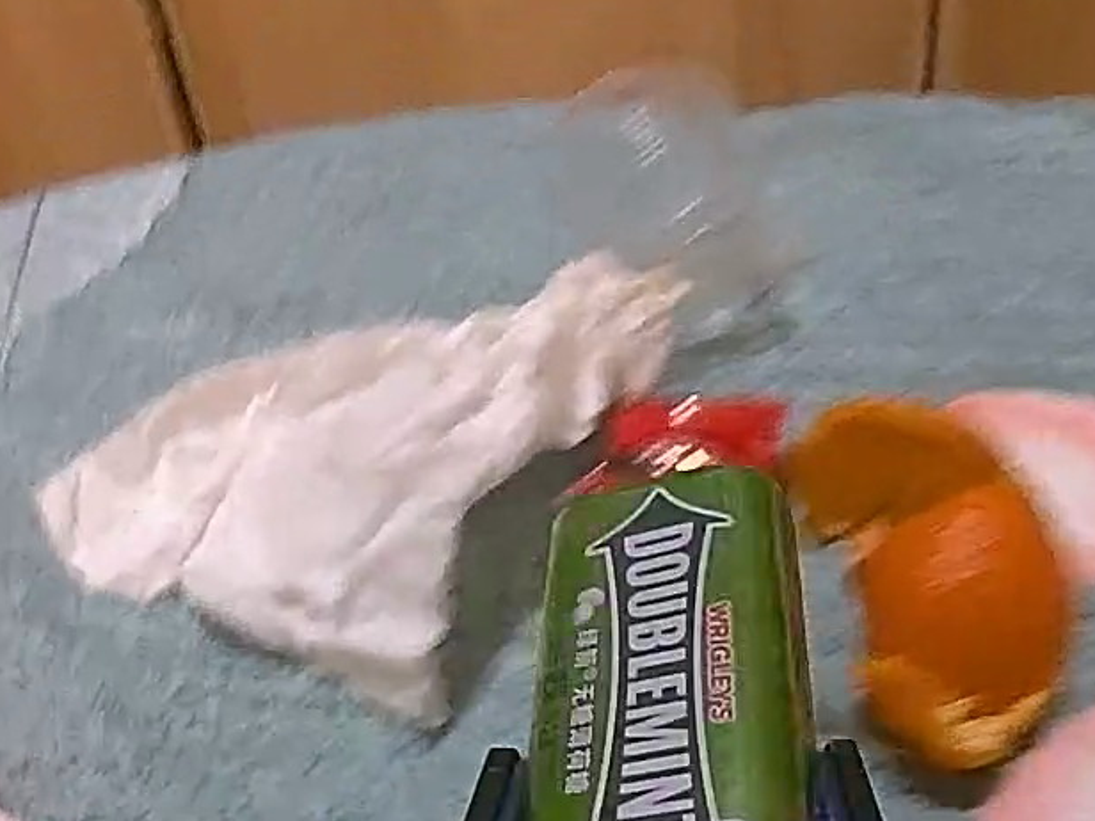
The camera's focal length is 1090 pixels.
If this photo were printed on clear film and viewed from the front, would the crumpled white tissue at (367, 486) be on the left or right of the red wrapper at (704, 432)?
Left
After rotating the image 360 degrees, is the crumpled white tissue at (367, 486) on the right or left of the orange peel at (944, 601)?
Left
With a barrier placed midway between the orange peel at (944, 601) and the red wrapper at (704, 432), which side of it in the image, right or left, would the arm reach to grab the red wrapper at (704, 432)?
Left
